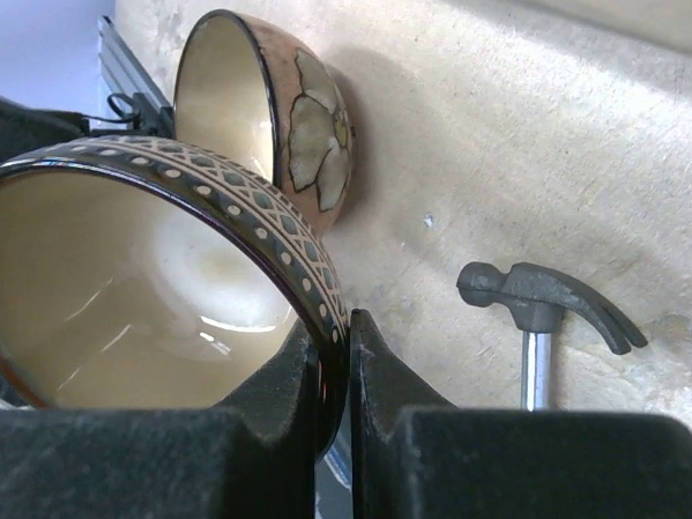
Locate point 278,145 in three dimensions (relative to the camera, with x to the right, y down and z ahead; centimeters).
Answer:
(-2.7, -4.5, 20.0)

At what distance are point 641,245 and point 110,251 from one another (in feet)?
0.547

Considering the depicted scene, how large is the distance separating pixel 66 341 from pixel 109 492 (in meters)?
0.150

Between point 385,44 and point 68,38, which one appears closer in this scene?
point 385,44

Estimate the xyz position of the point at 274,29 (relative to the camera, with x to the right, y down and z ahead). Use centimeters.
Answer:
(-3.2, -10.2, 22.2)

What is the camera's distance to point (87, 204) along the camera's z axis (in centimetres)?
14.2

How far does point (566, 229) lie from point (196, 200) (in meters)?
0.128

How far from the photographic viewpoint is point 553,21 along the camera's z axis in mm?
170

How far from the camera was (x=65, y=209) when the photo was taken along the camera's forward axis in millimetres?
140

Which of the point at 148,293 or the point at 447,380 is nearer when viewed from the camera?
the point at 148,293

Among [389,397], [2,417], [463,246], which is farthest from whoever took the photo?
[463,246]

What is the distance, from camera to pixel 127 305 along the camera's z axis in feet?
0.551

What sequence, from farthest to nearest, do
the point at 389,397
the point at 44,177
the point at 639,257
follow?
the point at 639,257 > the point at 44,177 > the point at 389,397

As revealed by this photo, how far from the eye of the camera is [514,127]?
0.187m

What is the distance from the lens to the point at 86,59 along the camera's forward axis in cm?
67.8

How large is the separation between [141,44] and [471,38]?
474mm

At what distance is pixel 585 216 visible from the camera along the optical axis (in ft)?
0.555

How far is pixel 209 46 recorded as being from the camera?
0.257 metres

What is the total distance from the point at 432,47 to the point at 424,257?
91 millimetres

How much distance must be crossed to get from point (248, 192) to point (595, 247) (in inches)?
4.62

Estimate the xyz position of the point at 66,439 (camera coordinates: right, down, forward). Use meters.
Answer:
(-0.019, 0.012, 0.033)

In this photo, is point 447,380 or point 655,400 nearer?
point 655,400

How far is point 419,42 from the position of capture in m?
0.220
